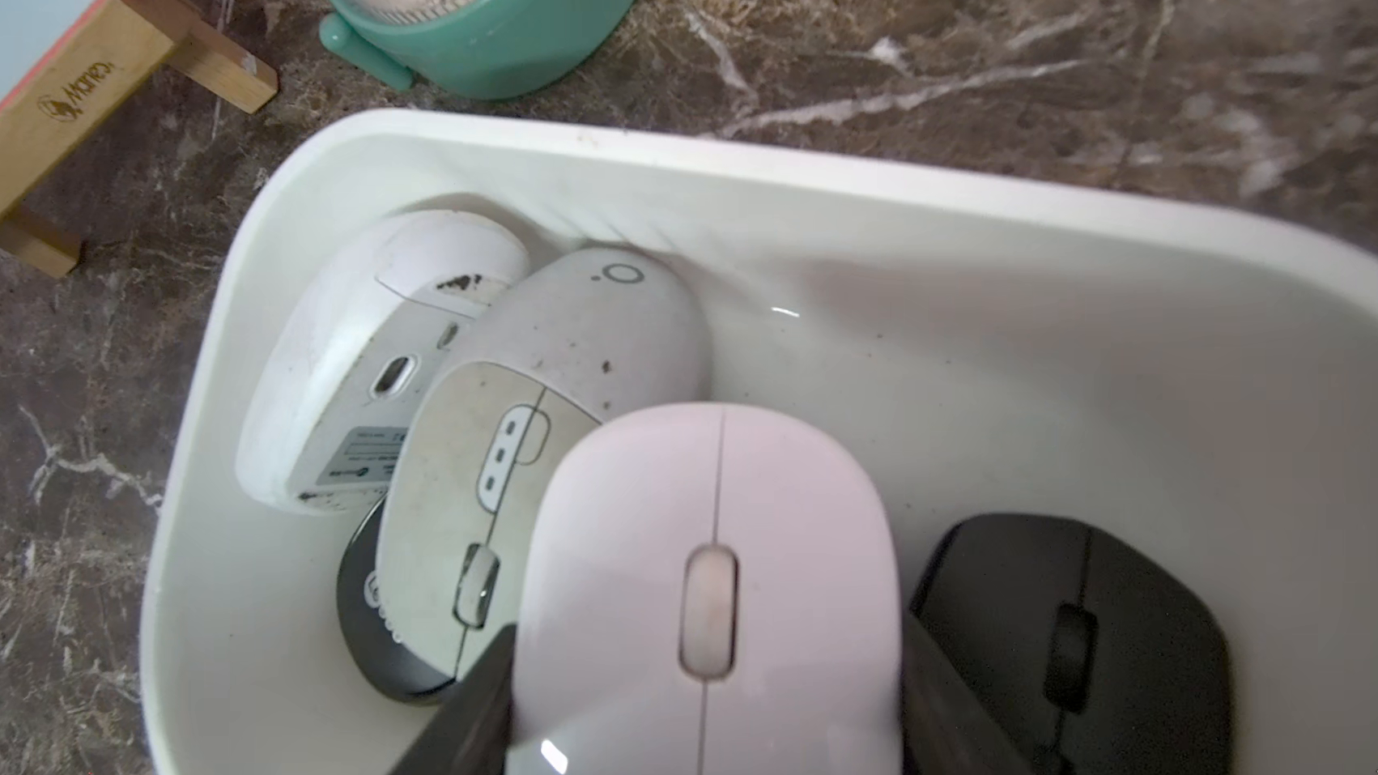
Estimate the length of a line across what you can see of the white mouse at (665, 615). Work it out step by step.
Real span ≈ 5.5 cm
Endpoints: (518, 615), (899, 615)
Apparent span = 899 − 518 = 381 px
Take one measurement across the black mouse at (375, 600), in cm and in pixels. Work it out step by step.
Real span ≈ 4.9 cm
Endpoints: (351, 537), (415, 703)
Apparent span = √((415 − 351)² + (703 − 537)²) = 178 px
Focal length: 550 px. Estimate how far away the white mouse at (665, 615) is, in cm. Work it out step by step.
Depth = focal length × real span ÷ apparent span = 550 × 5.5 ÷ 381 = 7.9 cm
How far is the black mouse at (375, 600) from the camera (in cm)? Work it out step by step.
Depth = focal length × real span ÷ apparent span = 550 × 4.9 ÷ 178 = 15.1 cm
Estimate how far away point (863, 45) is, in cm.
15.8
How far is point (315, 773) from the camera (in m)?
0.14
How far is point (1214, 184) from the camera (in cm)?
12.6
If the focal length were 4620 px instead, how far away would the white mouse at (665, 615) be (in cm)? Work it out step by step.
Depth = focal length × real span ÷ apparent span = 4620 × 5.5 ÷ 381 = 66.7 cm
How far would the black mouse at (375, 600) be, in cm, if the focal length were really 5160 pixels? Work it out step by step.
Depth = focal length × real span ÷ apparent span = 5160 × 4.9 ÷ 178 = 142.0 cm
